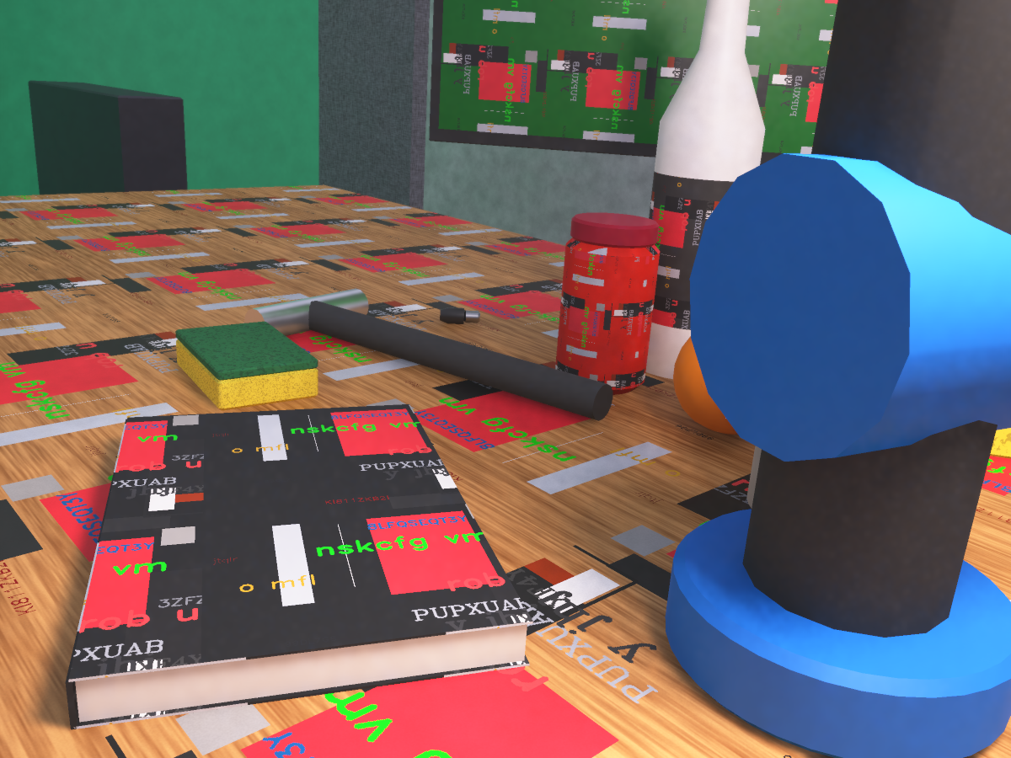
- How far away does point (237, 320) sit from the point where this was shot? Reply in plain English.
- The camera is 767 mm from point (237, 320).
- Between the book seen at (283, 566) and the sponge seen at (246, 365), which is nearer the lens? Reply in plain English.
- The book is in front.
- Tell me whether the jar seen at (608, 298) is closer to the camera than point (712, 627).
- No.
- Can you tell if point (35, 138) is closer to the camera than the hammer seen at (435, 351)?
- No.
